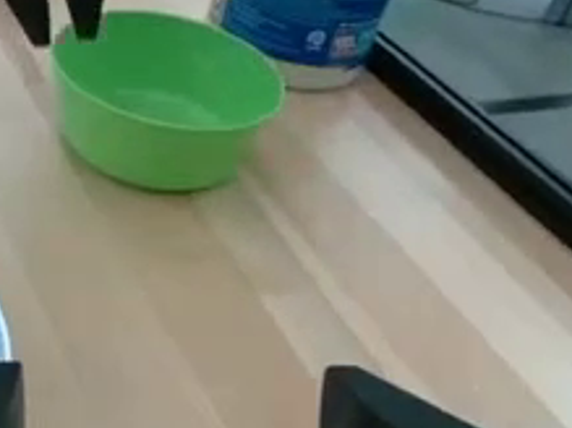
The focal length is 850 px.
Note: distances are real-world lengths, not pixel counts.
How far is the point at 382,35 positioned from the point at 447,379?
0.974 feet

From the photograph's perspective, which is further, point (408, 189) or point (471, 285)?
point (408, 189)

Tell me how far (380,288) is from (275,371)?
86mm

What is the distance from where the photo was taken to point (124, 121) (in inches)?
15.38

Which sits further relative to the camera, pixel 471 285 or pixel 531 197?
pixel 531 197

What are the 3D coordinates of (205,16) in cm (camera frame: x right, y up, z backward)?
(-5.8, 13.7, -60.1)

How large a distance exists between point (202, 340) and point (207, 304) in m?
0.023

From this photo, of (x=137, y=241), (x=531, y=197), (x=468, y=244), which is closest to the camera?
(x=137, y=241)

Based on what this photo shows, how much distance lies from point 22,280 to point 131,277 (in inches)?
1.92

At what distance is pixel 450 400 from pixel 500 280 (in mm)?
99

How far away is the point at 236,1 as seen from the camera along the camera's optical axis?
532 mm

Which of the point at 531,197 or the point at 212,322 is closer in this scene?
the point at 212,322

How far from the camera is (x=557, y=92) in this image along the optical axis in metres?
2.956

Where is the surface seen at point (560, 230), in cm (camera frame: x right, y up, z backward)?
(14.3, -1.0, -49.5)

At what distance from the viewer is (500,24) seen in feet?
10.924

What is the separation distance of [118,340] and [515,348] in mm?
184

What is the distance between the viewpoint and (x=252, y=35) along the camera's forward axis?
0.532 metres

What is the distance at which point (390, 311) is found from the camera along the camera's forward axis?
15.81 inches

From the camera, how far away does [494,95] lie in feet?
9.234

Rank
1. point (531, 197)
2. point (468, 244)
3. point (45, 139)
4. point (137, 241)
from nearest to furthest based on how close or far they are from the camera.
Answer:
1. point (137, 241)
2. point (45, 139)
3. point (468, 244)
4. point (531, 197)

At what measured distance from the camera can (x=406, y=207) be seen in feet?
1.566

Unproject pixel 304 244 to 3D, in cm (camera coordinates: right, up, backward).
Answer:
(0.7, -1.5, -42.4)

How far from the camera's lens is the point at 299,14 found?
1.701 feet
